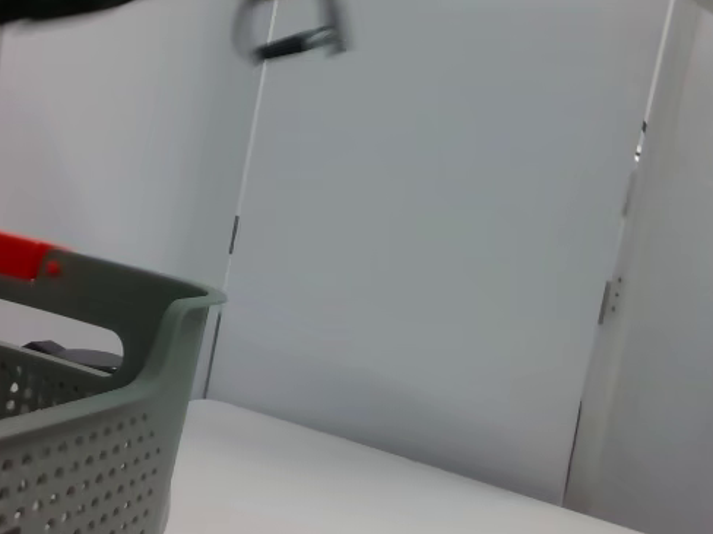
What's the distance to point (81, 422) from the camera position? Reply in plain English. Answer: From the look of it, point (81, 422) is 340 mm from the camera.
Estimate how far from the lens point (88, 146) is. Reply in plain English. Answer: From the lens, point (88, 146) is about 709 mm away.
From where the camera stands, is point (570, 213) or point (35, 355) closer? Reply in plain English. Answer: Of point (570, 213) and point (35, 355), the camera is closer to point (35, 355).
